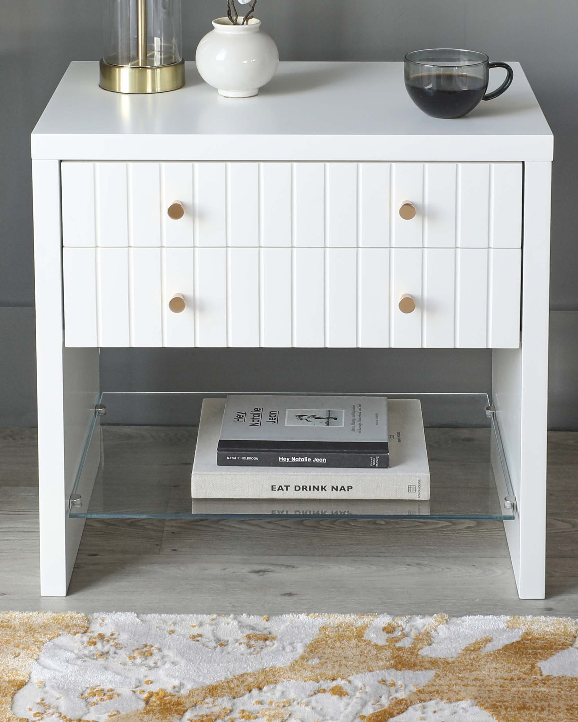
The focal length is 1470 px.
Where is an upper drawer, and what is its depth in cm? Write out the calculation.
Position in the image: (293, 204)
Edges: (62, 204), (521, 204)
Apparent span = 521 - 62 = 459 px
Real span ~ 54.0 cm
Depth = focal length * real span / apparent span = 1470 * 54.0 / 459 = 172.9 cm
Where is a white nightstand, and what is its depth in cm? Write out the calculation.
Position in the image: (292, 253)
Edges: (35, 250), (548, 261)
Apparent span = sqrt((548 - 35)**2 + (261 - 250)**2) = 513 px
Real span ~ 61.2 cm
Depth = focal length * real span / apparent span = 1470 * 61.2 / 513 = 175.4 cm
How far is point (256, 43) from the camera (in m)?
1.81
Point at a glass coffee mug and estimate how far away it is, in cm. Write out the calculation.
Position in the image: (451, 81)
Edges: (406, 79), (510, 81)
Apparent span = sqrt((510 - 406)**2 + (81 - 79)**2) = 104 px
Real span ~ 12.4 cm
Depth = focal length * real span / apparent span = 1470 * 12.4 / 104 = 175.3 cm
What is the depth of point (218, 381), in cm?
226.3
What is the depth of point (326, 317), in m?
1.77
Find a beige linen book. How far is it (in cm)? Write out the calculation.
Position in the image: (317, 478)
Edges: (194, 470), (428, 463)
Apparent span = sqrt((428 - 194)**2 + (470 - 463)**2) = 234 px
Real span ~ 30.2 cm
Depth = focal length * real span / apparent span = 1470 * 30.2 / 234 = 189.7 cm
